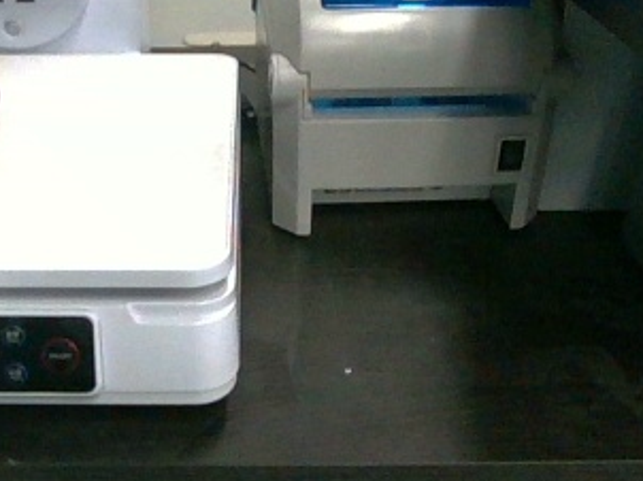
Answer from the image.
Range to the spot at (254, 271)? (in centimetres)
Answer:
53.1cm.
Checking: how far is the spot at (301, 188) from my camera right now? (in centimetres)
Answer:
54.8cm.
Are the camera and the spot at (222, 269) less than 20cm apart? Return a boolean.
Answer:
False
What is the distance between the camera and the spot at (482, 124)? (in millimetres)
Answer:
540mm.
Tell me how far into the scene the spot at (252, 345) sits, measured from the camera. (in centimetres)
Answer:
46.7cm.
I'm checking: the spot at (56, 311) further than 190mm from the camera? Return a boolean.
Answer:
True
